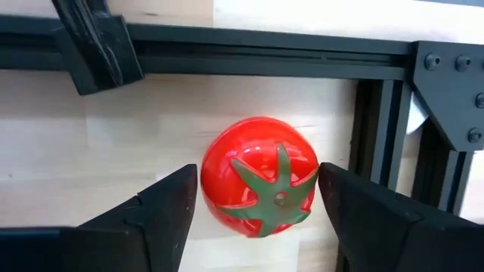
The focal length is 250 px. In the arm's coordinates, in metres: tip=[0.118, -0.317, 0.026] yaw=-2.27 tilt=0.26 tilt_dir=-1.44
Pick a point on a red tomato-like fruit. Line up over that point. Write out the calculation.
Red tomato-like fruit: at (257, 181)
Spot straight below the gripper: (264, 176)
Offset right in the image ≈ -0.005 m
Offset up in the image ≈ 0.001 m
Image right, in the arm's axes = (cos(yaw), sin(yaw)) = (cos(-2.27), sin(-2.27)) = (-0.644, -0.765)
Image up, in the arm's axes = (-sin(yaw), cos(yaw)) = (0.765, -0.644)
Move = offset right × image right + offset up × image up = -0.005 × (-0.644, -0.765) + 0.001 × (0.765, -0.644) = (0.004, 0.003) m
Target = tip + move = (0.118, -0.317) + (0.004, 0.003) = (0.122, -0.314) m
Distance to move = √(0.004² + 0.003²) = 0.005 m
Lined up to begin with (within 0.02 m)? 0.005 < 0.02, so yes
